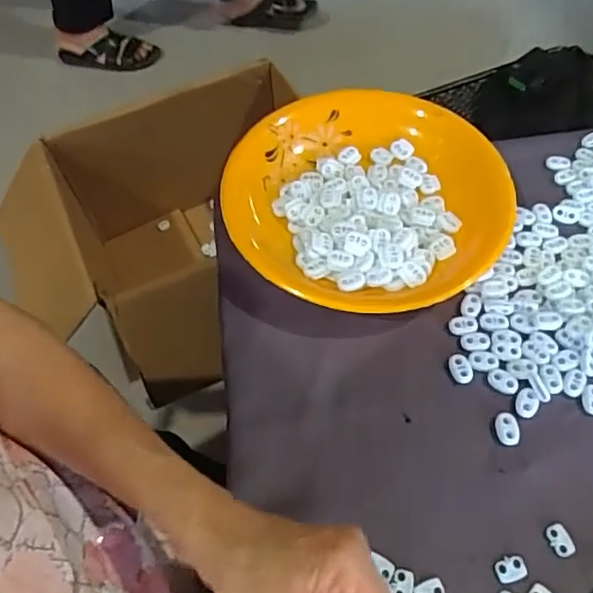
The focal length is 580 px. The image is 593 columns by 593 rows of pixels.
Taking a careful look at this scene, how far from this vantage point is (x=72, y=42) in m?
1.58

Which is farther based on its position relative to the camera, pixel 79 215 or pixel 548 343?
pixel 79 215

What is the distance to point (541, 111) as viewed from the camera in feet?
2.78

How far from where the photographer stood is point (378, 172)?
1.773 feet

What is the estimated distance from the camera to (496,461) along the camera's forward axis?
0.41 meters

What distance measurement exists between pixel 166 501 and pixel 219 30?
1662 mm

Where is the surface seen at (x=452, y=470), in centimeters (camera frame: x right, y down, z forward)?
(10.8, 11.9, 40.4)

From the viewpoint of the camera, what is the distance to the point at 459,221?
1.639 feet

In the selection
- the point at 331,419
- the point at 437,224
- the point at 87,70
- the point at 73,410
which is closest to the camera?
the point at 73,410

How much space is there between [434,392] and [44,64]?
1635 mm

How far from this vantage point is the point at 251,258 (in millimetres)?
463

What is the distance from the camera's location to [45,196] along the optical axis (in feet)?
2.90

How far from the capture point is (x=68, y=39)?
1570 mm

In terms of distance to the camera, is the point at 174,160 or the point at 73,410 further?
the point at 174,160

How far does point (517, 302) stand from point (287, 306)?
18.9 cm

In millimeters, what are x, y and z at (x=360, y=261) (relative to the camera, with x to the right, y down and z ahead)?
(52, -28, 466)

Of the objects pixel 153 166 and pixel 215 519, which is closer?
pixel 215 519

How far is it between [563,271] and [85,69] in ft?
4.90

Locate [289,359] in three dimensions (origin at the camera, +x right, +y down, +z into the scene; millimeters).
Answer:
(-5, 49, 458)

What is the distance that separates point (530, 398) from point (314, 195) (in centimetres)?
24.5

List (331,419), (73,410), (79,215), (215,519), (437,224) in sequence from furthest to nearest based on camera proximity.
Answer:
(79,215) > (437,224) > (331,419) > (73,410) > (215,519)

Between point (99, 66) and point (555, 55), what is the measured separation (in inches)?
47.66

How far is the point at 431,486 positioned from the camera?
15.70 inches
